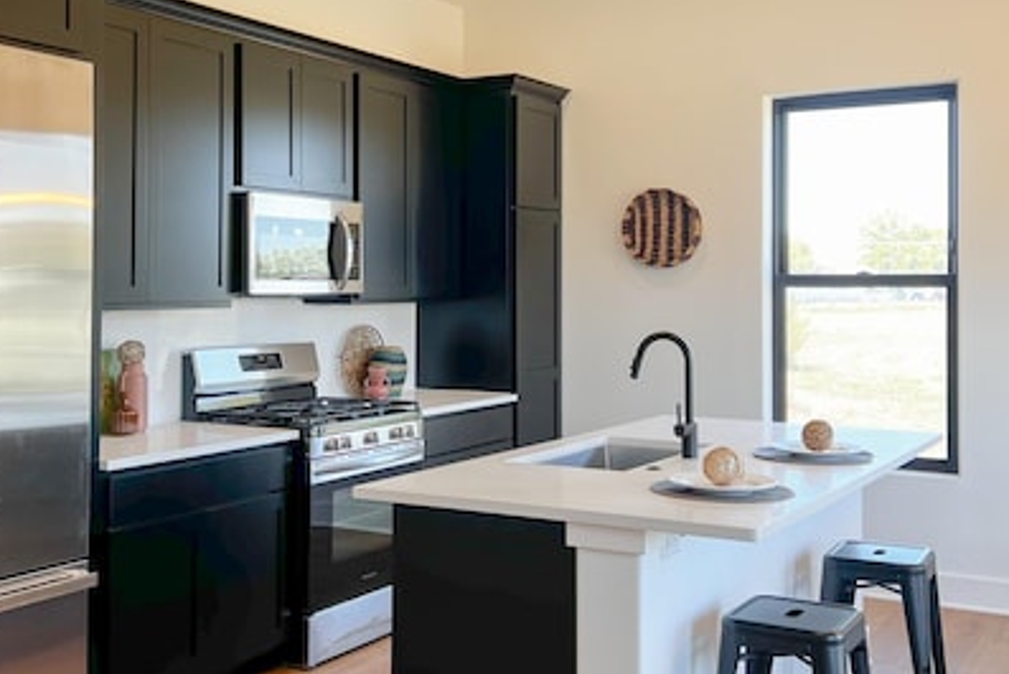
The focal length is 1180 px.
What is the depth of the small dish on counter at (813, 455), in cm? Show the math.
Edges: (753, 452), (873, 456)
Physical span ≈ 34.7 cm
Span in pixels = sqrt((873 - 753)^2 + (456 - 452)^2) = 120 px
Depth = focal length * physical span / span in pixels = 1180 * 34.7 / 120 = 341.2 cm
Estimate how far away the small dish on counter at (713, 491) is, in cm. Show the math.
Edges: (650, 487), (793, 494)
Physical span ≈ 34.1 cm
Span in pixels = sqrt((793 - 650)^2 + (494 - 487)^2) = 143 px
Depth = focal length * physical span / span in pixels = 1180 * 34.1 / 143 = 281.4 cm
